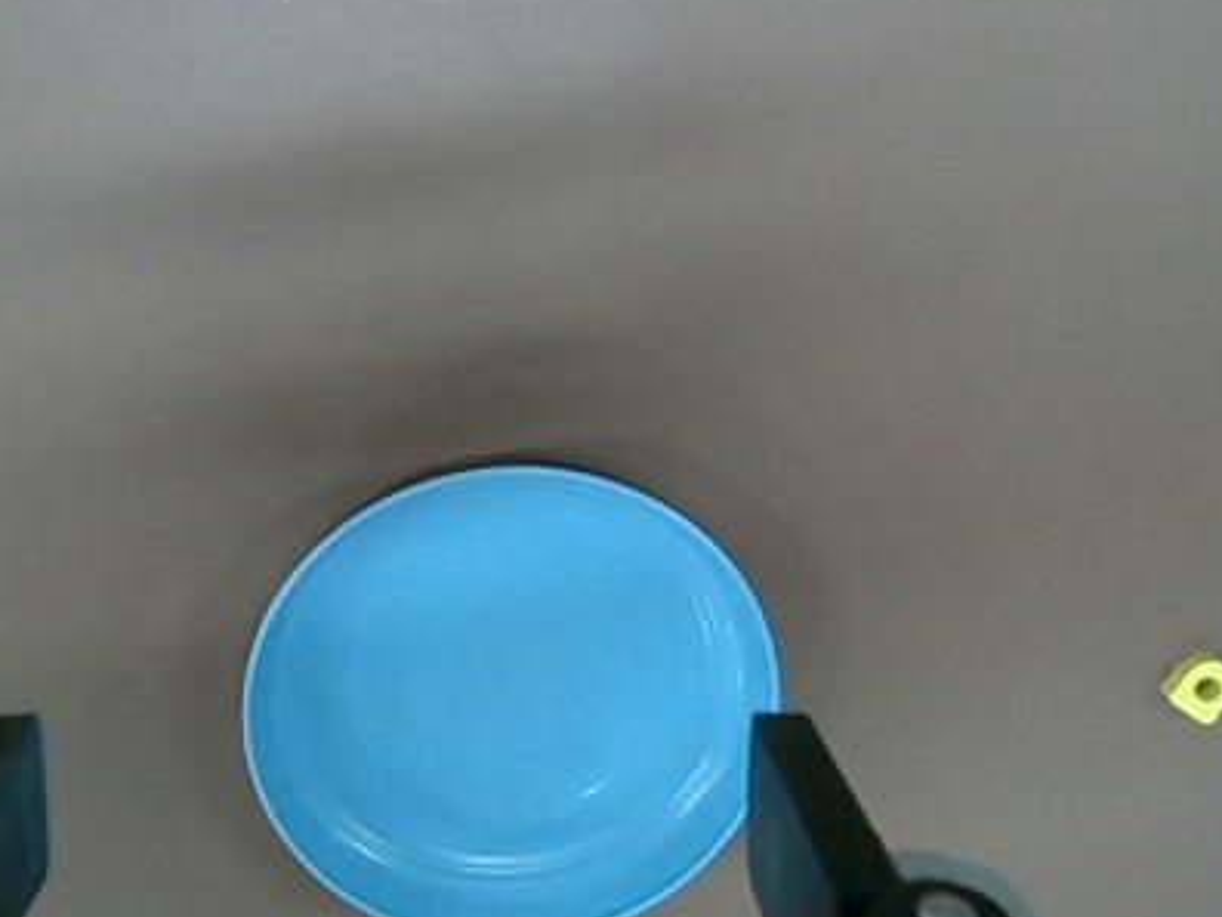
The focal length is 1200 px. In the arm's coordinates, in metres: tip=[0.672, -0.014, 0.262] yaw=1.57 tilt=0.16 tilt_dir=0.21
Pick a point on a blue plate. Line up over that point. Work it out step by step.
Blue plate: at (510, 677)
Where the gripper would land: (417, 277)
Offset right in the image ≈ 0.030 m
Offset up in the image ≈ -0.156 m
Image right, in the arm's axes = (cos(yaw), sin(yaw)) = (cos(1.57), sin(1.57)) = (0.001, 1.000)
Image up, in the arm's axes = (-sin(yaw), cos(yaw)) = (-1.000, 0.001)
Move = offset right × image right + offset up × image up = 0.030 × (0.001, 1.000) + (-0.156) × (-1.000, 0.001) = (0.156, 0.030) m
New position = tip + move = (0.672, -0.014) + (0.156, 0.030) = (0.828, 0.016) m
Length of the move = √(0.156² + 0.030²) = 0.159 m
Already lined up (within 0.02 m)? 0.159 ≥ 0.02, so no
